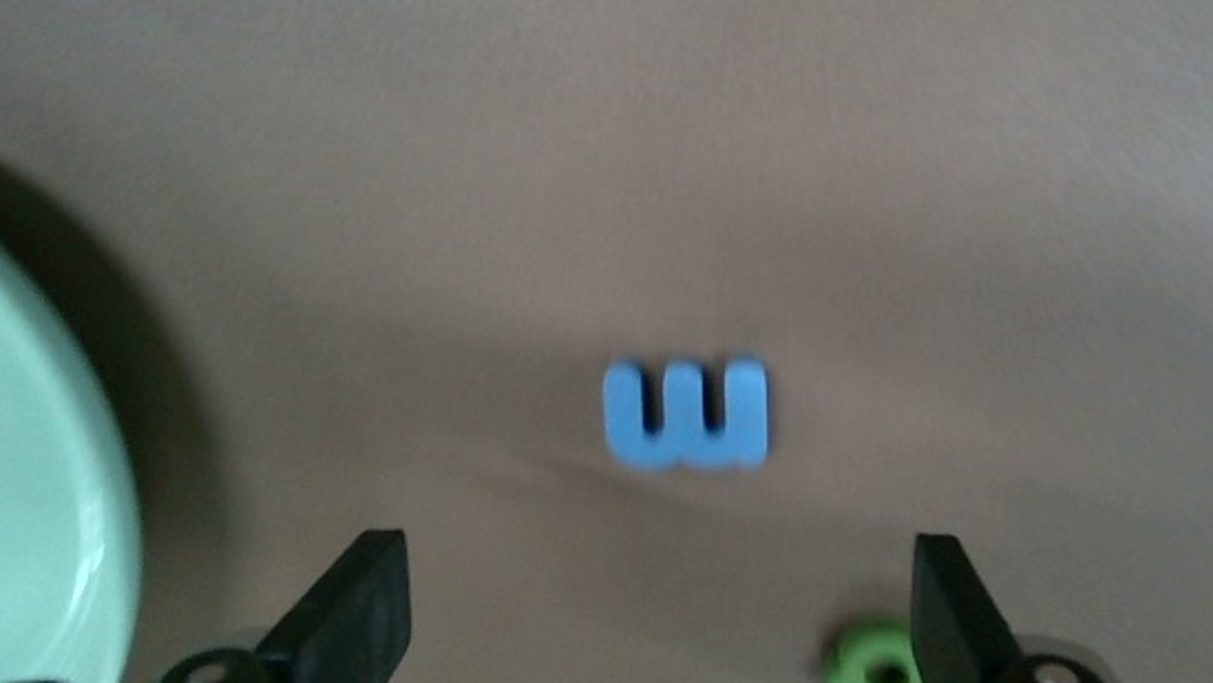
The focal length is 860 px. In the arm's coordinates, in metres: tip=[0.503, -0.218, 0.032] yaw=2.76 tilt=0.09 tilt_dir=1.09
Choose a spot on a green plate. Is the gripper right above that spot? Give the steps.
Green plate: pixel (51, 613)
Spot straight below the gripper: (672, 488)
Error right in the image ≈ -0.152 m
Error up in the image ≈ -0.029 m
Image right, in the arm's axes = (cos(yaw), sin(yaw)) = (cos(2.76), sin(2.76)) = (-0.928, 0.372)
Image up, in the arm's axes = (-sin(yaw), cos(yaw)) = (-0.372, -0.928)
Move = error right · image right + error up · image up = -0.152 · (-0.928, 0.372) + (-0.029) · (-0.372, -0.928) = (0.152, -0.030) m
New position = tip + move = (0.503, -0.218) + (0.152, -0.030) = (0.655, -0.248) m
Length of the move = √(0.152² + (-0.030)²) = 0.155 m
Lined up (within 0.02 m)? 0.155 ≥ 0.02, so no
